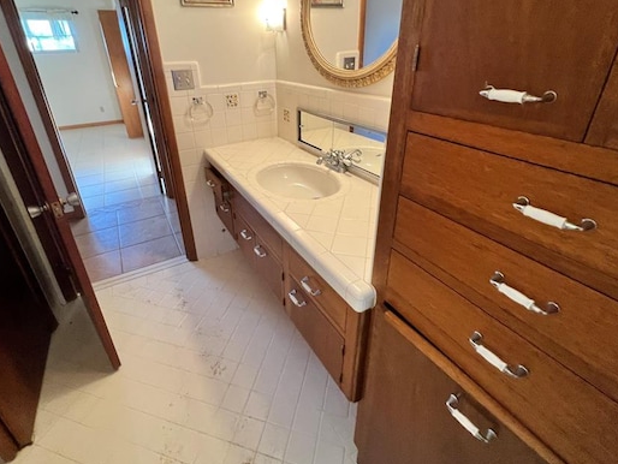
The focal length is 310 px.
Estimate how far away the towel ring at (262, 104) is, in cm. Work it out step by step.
Edges: (264, 90), (264, 115)
Physical size: about 15.7 cm
Apparent size = 115 - 90 = 25 px
Depth = focal length * physical size / apparent size = 310 * 15.7 / 25 = 194.7 cm
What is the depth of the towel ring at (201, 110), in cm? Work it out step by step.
Edges: (186, 111), (213, 111)
Physical size: about 15.6 cm
Apparent size = 213 - 186 = 27 px
Depth = focal length * physical size / apparent size = 310 * 15.6 / 27 = 179.1 cm
